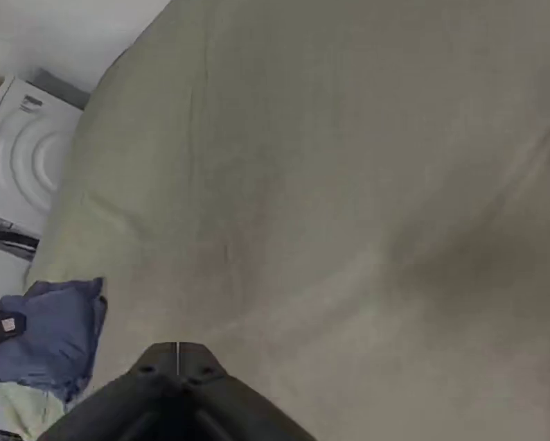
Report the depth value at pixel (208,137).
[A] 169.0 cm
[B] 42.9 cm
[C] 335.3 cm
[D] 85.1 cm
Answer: [B]
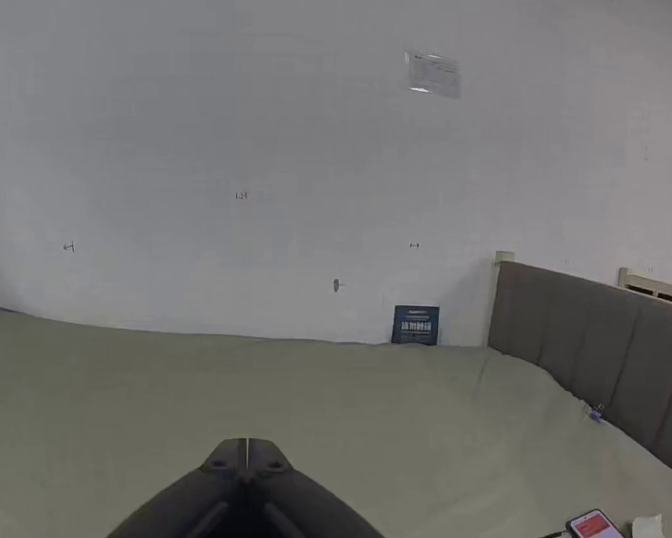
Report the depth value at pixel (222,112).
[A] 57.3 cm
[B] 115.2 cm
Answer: [B]
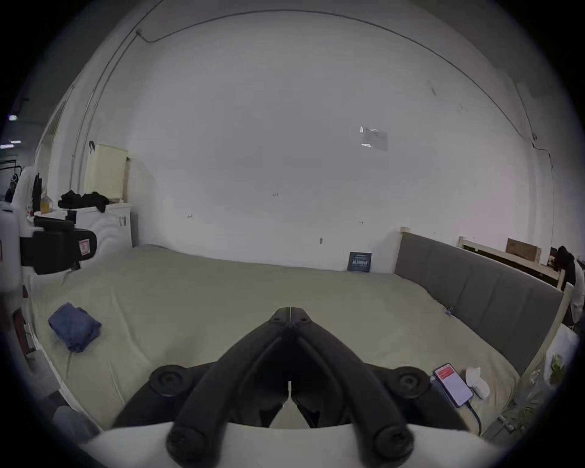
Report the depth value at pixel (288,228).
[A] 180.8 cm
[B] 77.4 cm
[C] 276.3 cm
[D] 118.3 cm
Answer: [D]
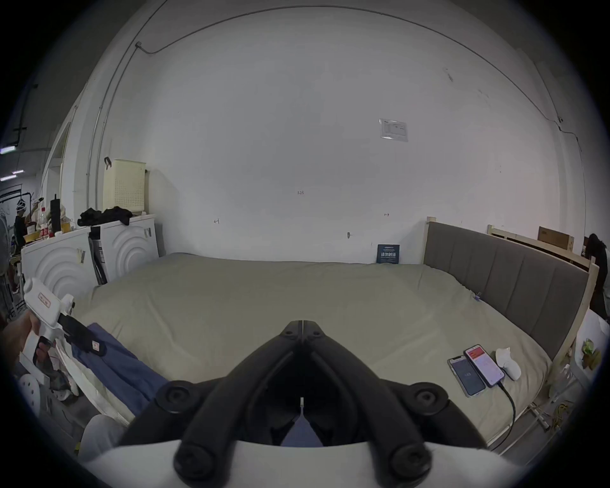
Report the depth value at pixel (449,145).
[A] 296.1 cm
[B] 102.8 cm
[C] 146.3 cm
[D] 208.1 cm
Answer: [B]
